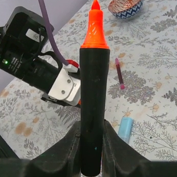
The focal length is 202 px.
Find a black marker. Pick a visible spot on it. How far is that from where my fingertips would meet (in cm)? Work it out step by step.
Where the fingertips would meet: pixel (92, 125), depth: about 14.9 cm
Black marker: pixel (94, 92), depth: about 10.8 cm
Ahead = object depth - fingertip depth = 10.8 - 14.9 = -4.1 cm
Right of the fingertips: about 0.1 cm
Down from the fingertips: about -2.3 cm
Total distance = sqrt(ahead^2 + right^2 + down^2) = sqrt((-4.1)^2 + 0.1^2 + (-2.3)^2) = 4.7 cm
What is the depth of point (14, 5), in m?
0.744
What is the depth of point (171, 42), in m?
0.508
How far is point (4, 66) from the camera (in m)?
0.360
